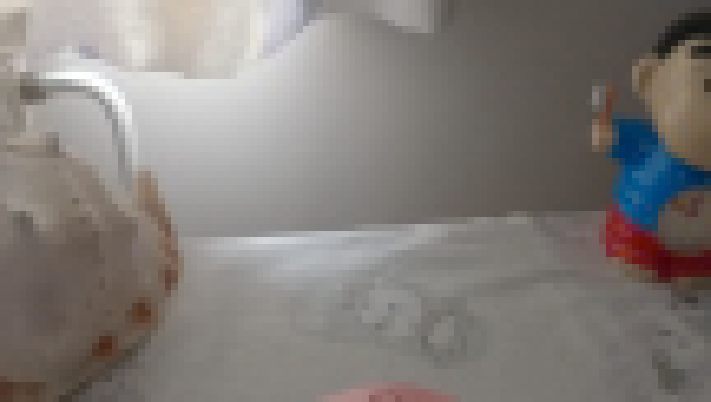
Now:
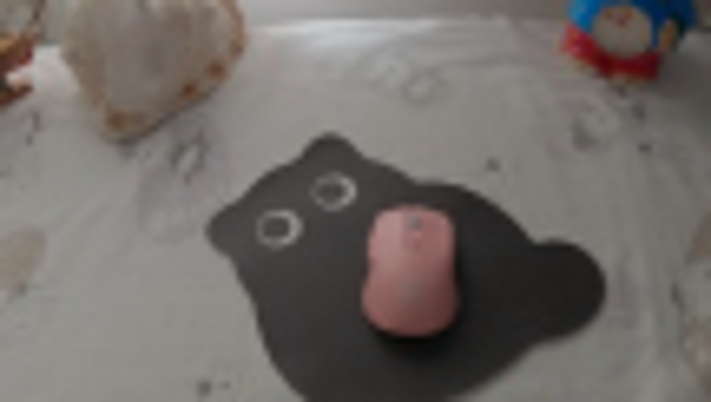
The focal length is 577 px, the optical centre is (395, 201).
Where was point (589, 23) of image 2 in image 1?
[652, 216]
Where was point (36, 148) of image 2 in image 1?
out of view
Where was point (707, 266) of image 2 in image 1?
out of view
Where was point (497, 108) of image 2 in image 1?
[554, 351]
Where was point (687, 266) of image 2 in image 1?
out of view
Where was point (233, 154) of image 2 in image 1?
out of view
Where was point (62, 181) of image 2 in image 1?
out of view
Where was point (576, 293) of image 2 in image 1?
out of view
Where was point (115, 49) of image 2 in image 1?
out of view
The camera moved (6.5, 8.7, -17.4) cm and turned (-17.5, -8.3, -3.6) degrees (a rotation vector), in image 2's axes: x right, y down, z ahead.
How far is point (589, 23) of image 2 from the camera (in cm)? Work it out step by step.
Match in image 1: (652, 216)
Lens distortion: too large to triangulate
Depth: about 55.5 cm
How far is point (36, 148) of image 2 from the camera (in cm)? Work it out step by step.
Match in image 1: out of view, so can't triangulate
Depth: about 51.2 cm
